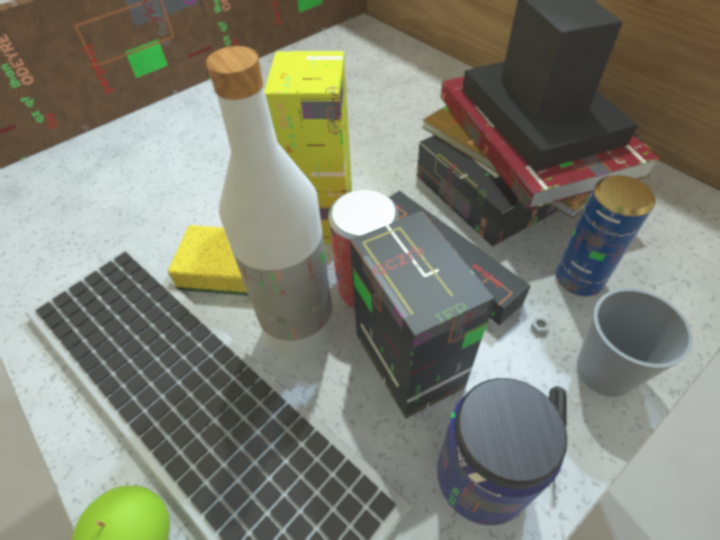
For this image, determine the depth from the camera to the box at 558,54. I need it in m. 0.468
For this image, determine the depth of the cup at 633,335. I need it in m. 0.462
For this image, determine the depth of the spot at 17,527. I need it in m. 1.232
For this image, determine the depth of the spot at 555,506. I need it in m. 0.403
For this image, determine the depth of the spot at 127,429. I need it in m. 0.441
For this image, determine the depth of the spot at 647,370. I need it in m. 0.394
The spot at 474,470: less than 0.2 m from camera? No.
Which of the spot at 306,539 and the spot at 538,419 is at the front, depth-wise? spot at 538,419
